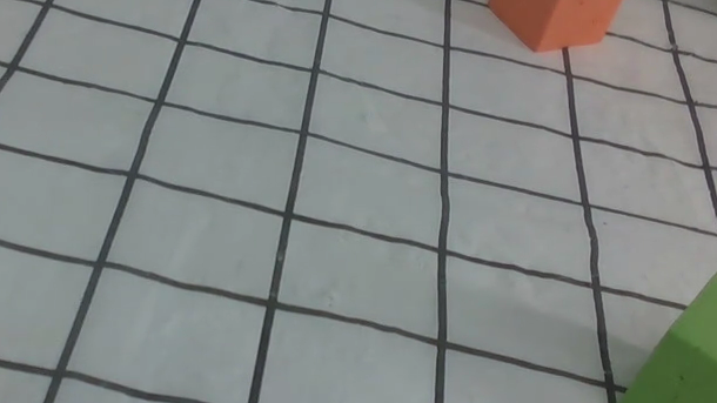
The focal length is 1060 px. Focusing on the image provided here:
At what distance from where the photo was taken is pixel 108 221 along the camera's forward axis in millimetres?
299

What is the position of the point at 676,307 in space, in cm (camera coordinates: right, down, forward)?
(9.7, 3.3, 33.6)

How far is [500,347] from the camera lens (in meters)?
0.303

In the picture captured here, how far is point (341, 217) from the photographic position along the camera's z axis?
32.7cm

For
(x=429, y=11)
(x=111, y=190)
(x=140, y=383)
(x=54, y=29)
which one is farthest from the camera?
(x=429, y=11)

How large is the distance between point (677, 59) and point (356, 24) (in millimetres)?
138

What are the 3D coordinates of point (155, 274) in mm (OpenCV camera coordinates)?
(-56, 20, 288)

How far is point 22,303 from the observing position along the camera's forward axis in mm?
267

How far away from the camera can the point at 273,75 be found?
37.6cm

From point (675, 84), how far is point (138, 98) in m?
0.219

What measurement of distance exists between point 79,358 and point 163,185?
7.4cm

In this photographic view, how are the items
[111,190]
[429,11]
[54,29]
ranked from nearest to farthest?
[111,190]
[54,29]
[429,11]

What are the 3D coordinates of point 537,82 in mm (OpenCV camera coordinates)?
(68, -45, 417)

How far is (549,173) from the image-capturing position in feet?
1.225

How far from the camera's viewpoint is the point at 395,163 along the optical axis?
0.355 meters

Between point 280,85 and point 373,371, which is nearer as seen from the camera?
point 373,371

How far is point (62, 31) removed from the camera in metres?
0.363

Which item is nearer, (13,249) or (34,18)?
(13,249)

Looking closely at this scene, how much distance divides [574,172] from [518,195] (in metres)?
0.030

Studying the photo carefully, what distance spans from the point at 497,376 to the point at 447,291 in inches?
1.27

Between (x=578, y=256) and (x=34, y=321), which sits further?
(x=578, y=256)

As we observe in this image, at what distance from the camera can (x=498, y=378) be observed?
11.53 inches
